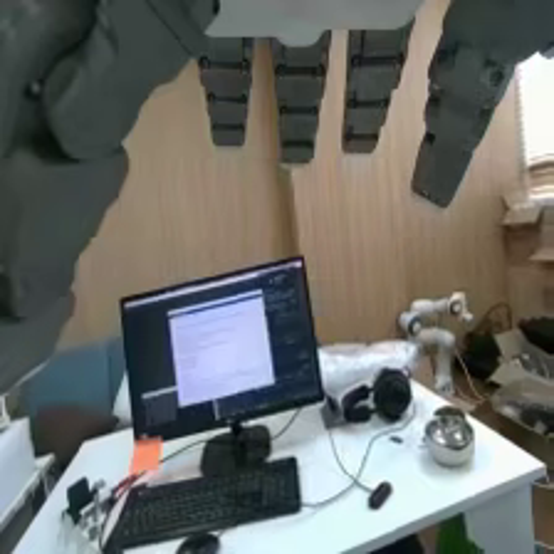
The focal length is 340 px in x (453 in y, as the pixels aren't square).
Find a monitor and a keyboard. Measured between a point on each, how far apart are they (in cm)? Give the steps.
Monitor: pixel (223, 349), depth: about 97.8 cm
Keyboard: pixel (268, 490), depth: about 80.5 cm
Offset in the image plane: about 26.2 cm
Depth offset = 97.8 - 80.5 = 17.3 cm
Distance = sqrt(offset in the image plane^2 + depth offset^2) = sqrt(26.2^2 + 17.3^2) = 31.4 cm
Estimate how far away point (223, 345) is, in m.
0.978
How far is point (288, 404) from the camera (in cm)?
97.7
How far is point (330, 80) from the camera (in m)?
2.589
